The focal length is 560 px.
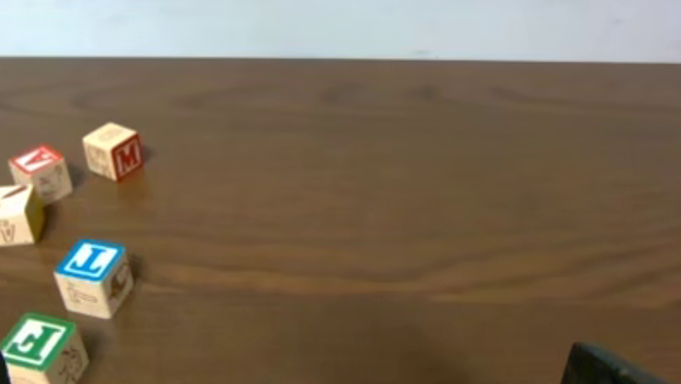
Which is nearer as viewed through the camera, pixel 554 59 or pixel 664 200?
pixel 664 200

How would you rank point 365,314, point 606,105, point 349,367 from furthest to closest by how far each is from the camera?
point 606,105
point 365,314
point 349,367

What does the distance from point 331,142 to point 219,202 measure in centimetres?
11.7

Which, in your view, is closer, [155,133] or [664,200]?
[664,200]

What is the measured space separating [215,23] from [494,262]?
37.8 cm

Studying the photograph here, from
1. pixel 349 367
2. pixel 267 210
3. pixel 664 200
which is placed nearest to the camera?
pixel 349 367

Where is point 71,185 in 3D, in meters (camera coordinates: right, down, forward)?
(-0.198, -0.005, 0.390)

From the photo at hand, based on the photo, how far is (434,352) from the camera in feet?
0.99

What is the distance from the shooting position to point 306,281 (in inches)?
13.20

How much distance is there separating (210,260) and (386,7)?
34.3cm

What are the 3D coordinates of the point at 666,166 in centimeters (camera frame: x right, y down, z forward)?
(24.9, -2.0, 46.0)

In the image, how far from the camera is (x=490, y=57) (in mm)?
605

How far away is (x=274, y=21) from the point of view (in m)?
0.57

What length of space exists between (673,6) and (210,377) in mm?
562

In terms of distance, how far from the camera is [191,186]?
1.334 ft

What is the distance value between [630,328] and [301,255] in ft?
0.61

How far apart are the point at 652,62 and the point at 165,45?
0.51 metres

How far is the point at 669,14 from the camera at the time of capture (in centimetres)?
58.3

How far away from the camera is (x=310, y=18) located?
1.871 ft

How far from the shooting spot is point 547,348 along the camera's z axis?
1.010 feet

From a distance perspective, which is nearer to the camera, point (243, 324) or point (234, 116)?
point (243, 324)

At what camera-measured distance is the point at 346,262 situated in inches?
13.84

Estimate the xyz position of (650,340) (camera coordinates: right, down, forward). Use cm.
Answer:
(16.4, 7.9, 31.8)
